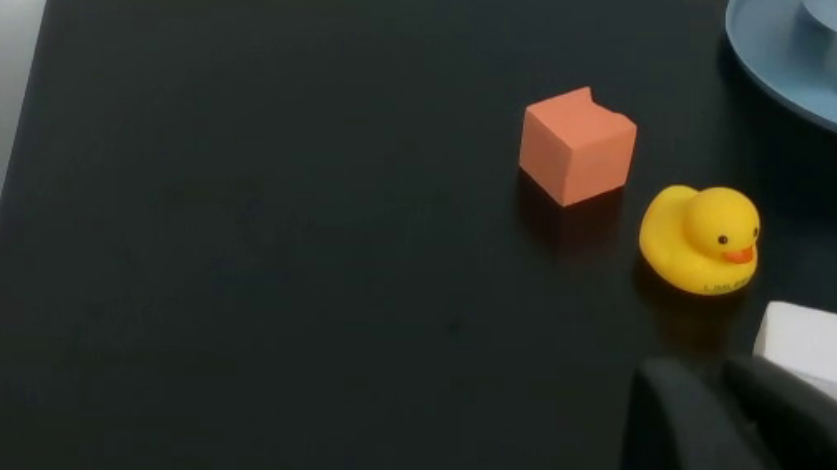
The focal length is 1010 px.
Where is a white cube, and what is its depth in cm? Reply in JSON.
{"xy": [807, 349], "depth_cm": 41.1}
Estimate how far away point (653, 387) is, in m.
0.107
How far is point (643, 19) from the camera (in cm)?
62.6
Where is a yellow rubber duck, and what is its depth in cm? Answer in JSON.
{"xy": [698, 239], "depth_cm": 45.2}
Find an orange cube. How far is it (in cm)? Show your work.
Pixel: (578, 148)
Opposite edges: (521, 165), (634, 127)
Size in pixels = √((634 - 521)² + (165 - 127)²) = 119 px
Real size ≈ 5.8 cm
Distance = focal length · real size / size in pixels = 1010 · 5.8 / 119 = 49.2 cm
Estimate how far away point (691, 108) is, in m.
0.555
